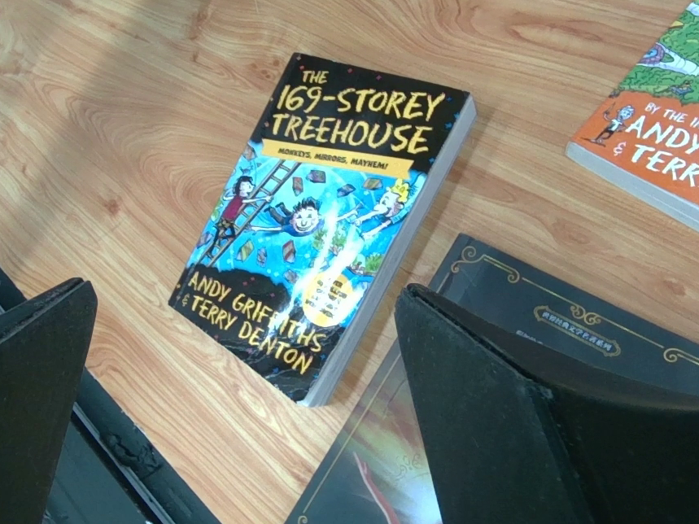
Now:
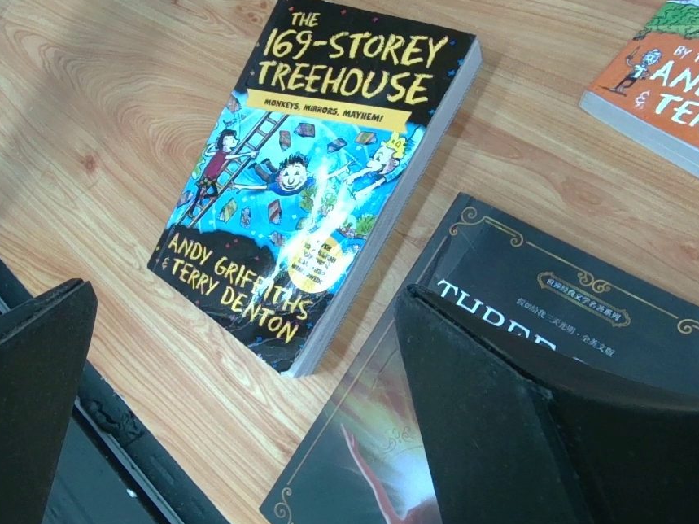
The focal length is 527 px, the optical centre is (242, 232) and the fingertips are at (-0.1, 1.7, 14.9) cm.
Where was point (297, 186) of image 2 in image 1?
[309, 228]
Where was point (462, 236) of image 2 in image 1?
[463, 273]
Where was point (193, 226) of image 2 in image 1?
[212, 265]
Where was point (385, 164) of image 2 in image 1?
[390, 208]
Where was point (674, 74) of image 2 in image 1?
[647, 127]
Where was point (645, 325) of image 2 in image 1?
[634, 355]
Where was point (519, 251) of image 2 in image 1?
[516, 287]
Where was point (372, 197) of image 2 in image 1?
[379, 237]
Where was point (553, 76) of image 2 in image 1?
[541, 127]
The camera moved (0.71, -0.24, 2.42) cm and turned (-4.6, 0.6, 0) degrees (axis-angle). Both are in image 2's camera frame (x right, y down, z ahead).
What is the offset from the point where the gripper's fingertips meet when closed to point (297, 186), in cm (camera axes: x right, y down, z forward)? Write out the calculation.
Same point in image 1: (309, 228)
Lens distortion: small
Corrected for the turn = (309, 228) rotated by (4.6, -0.6, 0) degrees = (304, 186)
Disparity in x = 304 - 297 = 7 px, too small to triangulate
Estimated depth ≈ 29.6 cm
Right of the camera = (x - centre x) × depth / focal length = (297 - 242) × 29.6 / 527 = 3.1 cm
Down from the camera = (y - centre y) × depth / focal length = (186 - 232) × 29.6 / 527 = -2.6 cm
From the fingertips = (right, down, depth) - fingertips = (3.1, -2.6, 29.6) - (-0.1, 1.7, 14.9) = (3.2, -4.3, 14.7) cm
Between the fingers? no
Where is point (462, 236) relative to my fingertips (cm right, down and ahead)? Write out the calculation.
Same point in image 1: (463, 273)
Lens distortion: small
Corrected for the turn = (463, 273) rotated by (4.6, -0.6, 0) degrees = (456, 231)
Disparity in x = 456 - 462 = -6 px, too small to triangulate
Estimated depth ≈ 26.8 cm
Right of the camera = (x - centre x) × depth / focal length = (462 - 242) × 26.8 / 527 = 11.2 cm
Down from the camera = (y - centre y) × depth / focal length = (236 - 232) × 26.8 / 527 = 0.2 cm
From the fingertips = (right, down, depth) - fingertips = (11.2, 0.2, 26.8) - (-0.1, 1.7, 14.9) = (11.3, -1.5, 11.9) cm
Between the fingers? no
